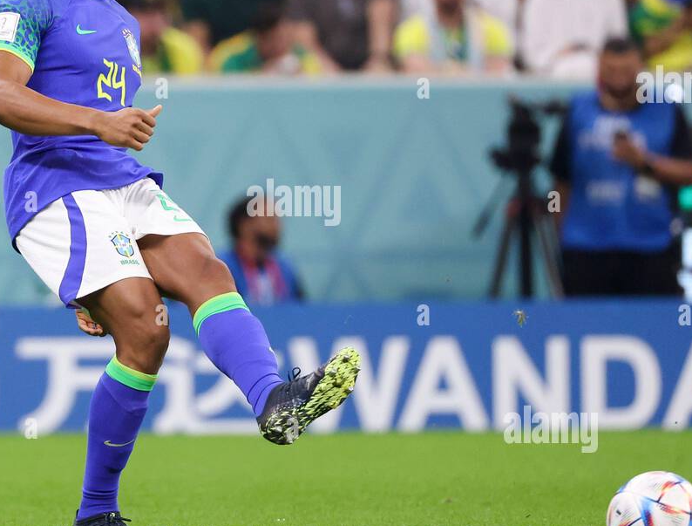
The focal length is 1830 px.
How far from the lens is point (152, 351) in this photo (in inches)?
249

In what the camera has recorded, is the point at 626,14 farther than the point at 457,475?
Yes

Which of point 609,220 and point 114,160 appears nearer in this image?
point 114,160

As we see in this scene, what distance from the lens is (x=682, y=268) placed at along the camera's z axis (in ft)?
43.7

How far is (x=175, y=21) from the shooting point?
46.8 feet

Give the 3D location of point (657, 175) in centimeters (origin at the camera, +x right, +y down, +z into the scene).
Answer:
(219, -61, 1295)

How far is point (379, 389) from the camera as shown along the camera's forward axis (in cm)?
1252

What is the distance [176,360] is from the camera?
1243cm

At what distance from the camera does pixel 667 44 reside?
1400 centimetres

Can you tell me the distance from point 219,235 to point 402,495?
486 centimetres

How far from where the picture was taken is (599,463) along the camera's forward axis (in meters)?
9.98

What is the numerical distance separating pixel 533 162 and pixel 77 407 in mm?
3661

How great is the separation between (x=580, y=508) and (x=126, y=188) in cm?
261

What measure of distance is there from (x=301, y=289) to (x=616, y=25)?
3.15m

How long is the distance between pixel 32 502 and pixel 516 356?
15.8 feet

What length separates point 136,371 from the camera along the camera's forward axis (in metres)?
6.38

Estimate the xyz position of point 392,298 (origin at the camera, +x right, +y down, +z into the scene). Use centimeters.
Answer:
(34, 26, 1326)

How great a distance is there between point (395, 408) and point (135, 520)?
498cm

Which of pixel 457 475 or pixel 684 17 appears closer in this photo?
pixel 457 475

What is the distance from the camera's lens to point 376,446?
11359 mm

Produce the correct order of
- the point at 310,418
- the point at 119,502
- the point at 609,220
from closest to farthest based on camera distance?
the point at 310,418 → the point at 119,502 → the point at 609,220

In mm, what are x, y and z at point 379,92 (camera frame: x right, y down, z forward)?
(243, -1236, 13242)

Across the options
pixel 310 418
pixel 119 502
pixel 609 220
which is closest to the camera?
pixel 310 418
